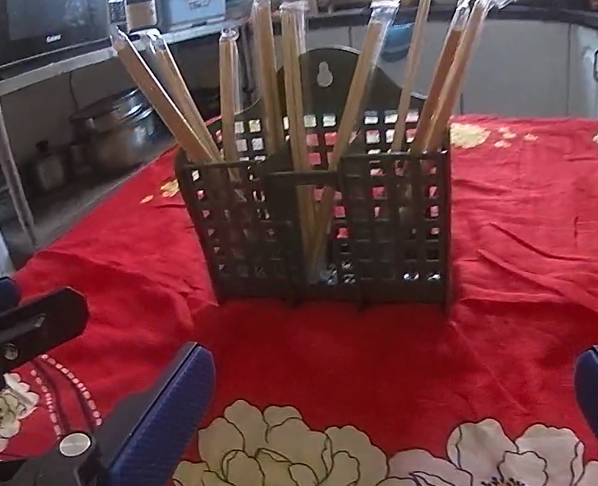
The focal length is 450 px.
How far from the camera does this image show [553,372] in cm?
20.6

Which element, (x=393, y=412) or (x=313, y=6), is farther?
(x=313, y=6)

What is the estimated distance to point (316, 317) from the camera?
293mm

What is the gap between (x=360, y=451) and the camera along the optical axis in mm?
199

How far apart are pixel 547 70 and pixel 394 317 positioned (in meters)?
1.52

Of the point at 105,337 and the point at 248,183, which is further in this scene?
the point at 105,337

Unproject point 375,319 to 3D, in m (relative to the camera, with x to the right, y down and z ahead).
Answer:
(0.048, 0.049, 0.282)

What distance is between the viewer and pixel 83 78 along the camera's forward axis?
4.566 ft

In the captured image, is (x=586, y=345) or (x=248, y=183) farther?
(x=248, y=183)

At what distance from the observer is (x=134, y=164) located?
122.5 centimetres

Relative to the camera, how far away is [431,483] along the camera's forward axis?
17.4 centimetres

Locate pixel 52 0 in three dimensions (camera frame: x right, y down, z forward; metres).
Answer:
(-0.630, -0.556, 0.857)

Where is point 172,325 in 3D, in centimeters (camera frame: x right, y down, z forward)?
(-9.2, 5.8, 31.0)

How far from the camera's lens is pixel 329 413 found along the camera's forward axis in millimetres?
224

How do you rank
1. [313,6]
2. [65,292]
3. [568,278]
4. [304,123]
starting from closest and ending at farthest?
[65,292] < [568,278] < [304,123] < [313,6]

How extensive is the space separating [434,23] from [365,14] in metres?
0.26

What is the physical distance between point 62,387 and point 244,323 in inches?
5.61

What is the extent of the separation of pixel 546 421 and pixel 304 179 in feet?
0.62

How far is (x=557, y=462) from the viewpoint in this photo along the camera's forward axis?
163mm

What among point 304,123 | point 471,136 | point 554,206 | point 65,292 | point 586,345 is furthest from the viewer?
point 471,136

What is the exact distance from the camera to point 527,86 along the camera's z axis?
142.1cm

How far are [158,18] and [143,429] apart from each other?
58.21 inches

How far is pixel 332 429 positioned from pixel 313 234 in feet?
0.41
